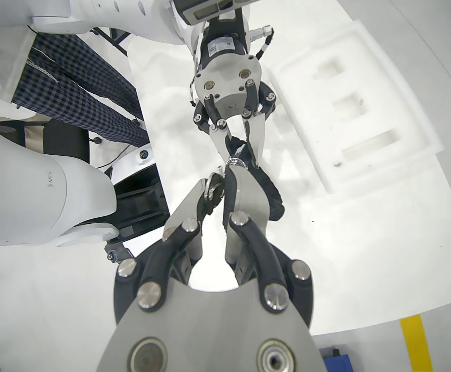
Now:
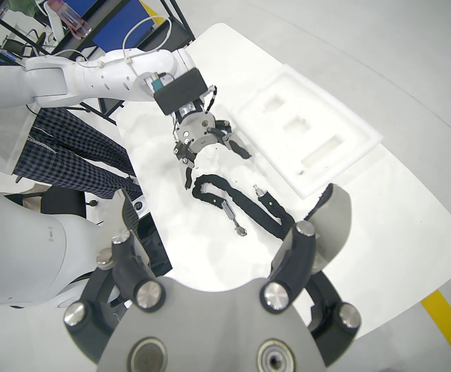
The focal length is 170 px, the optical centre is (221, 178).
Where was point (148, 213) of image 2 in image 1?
[154, 164]
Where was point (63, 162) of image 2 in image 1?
[65, 94]
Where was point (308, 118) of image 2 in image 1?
[366, 100]
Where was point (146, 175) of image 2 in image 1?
[157, 127]
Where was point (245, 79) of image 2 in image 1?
[297, 27]
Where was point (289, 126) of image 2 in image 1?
[341, 103]
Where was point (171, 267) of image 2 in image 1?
[171, 220]
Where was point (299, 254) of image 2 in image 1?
on the gripper
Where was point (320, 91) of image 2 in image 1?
[391, 68]
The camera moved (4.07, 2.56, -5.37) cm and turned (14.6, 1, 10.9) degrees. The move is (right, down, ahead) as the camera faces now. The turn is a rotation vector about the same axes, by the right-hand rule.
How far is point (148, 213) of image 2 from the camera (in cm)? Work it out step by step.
Match in image 1: (154, 164)
Lens distortion: small
Corrected for the turn = (154, 164) rotated by (-14.6, -1, -10.9) degrees = (152, 221)
Disparity in y = 221 − 213 = 8 px, too small to triangulate
Depth ≈ 80.2 cm
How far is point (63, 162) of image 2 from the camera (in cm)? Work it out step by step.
Match in image 1: (65, 94)
Lens distortion: too large to triangulate
Depth ≈ 70.3 cm
